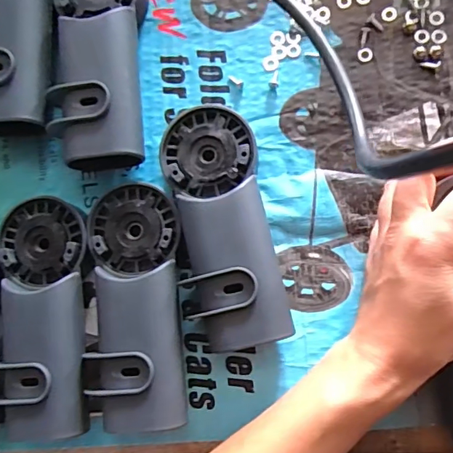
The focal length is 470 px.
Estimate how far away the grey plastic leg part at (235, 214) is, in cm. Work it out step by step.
Opposite edges: (196, 107), (247, 351)
True size ≈ 16.6 cm
Size in the image = √((247 - 196)² + (351 - 107)²) = 249 px
Distance = focal length × true size / size in the image = 470 × 16.6 / 249 = 31.3 cm
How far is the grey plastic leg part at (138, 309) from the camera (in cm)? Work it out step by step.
Opposite edges: (127, 184), (138, 436)
True size ≈ 16.9 cm
Size in the image = √((138 - 127)² + (436 - 184)²) = 252 px
Distance = focal length × true size / size in the image = 470 × 16.9 / 252 = 31.5 cm
